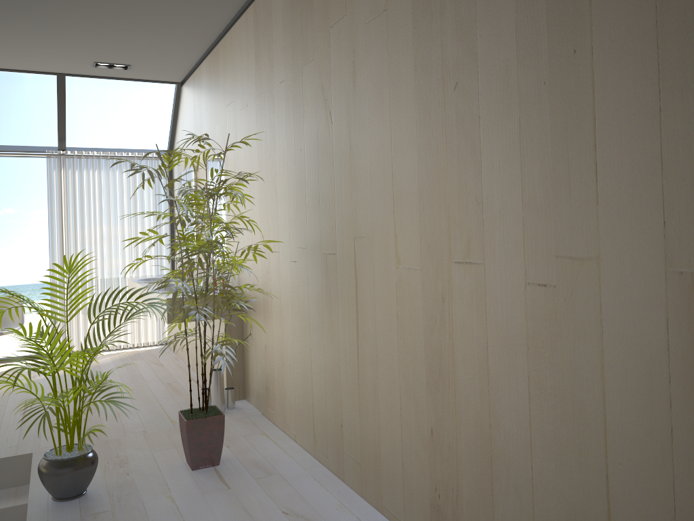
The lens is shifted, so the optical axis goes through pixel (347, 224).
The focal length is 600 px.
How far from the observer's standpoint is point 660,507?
1.36 metres

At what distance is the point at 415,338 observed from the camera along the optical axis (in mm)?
2269

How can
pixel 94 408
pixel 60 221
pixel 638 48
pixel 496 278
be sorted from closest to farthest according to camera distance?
pixel 638 48, pixel 496 278, pixel 94 408, pixel 60 221

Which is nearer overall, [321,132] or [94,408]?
[321,132]

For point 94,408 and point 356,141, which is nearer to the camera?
point 356,141

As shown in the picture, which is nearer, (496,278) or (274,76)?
(496,278)

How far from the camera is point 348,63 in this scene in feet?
8.91

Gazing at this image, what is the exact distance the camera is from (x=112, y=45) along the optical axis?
4.84m

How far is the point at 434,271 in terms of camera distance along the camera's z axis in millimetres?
2149

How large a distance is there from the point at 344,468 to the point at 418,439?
2.44 ft

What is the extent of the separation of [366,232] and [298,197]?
0.81 meters

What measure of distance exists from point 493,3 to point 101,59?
4327 mm

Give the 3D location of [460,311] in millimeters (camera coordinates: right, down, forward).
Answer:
(381, 290, 2014)

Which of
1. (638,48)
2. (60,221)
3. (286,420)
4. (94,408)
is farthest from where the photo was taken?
(60,221)

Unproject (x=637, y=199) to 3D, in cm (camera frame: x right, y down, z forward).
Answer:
(68, -6, 140)

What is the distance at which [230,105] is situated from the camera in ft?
14.8

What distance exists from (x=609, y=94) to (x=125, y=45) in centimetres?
432

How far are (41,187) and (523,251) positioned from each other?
1591cm

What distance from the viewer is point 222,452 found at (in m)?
3.31

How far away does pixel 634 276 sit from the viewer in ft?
4.62

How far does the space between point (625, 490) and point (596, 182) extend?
75cm

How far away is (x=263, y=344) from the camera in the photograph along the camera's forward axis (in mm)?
3939

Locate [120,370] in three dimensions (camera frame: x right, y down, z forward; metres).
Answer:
(-2.05, 1.32, 5.45)
